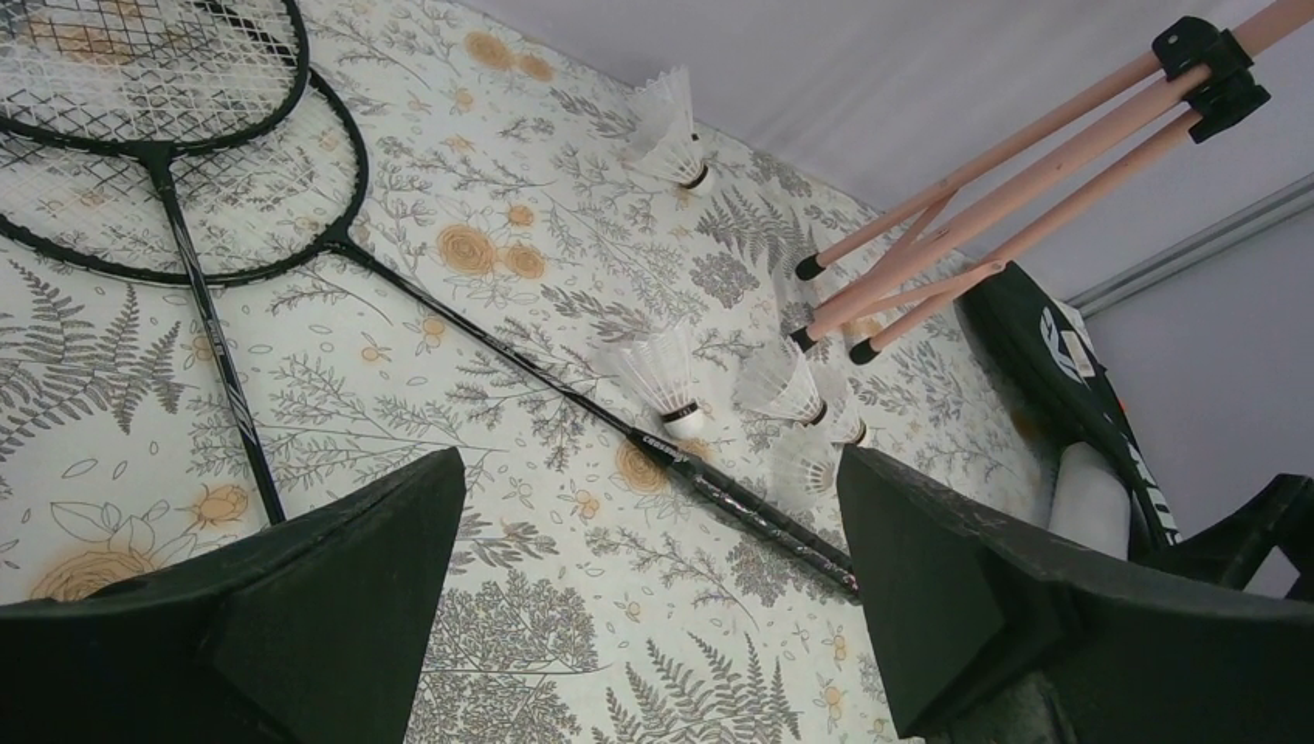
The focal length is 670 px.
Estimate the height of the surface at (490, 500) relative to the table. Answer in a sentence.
Its height is 0 millimetres.
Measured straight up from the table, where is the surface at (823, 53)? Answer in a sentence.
It's 107 millimetres up.
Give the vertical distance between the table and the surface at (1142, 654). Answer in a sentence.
Its height is 325 millimetres.
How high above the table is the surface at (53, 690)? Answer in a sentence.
It's 286 millimetres up.
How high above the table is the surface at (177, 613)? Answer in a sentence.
It's 280 millimetres up.
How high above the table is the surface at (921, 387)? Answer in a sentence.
Its height is 0 millimetres.
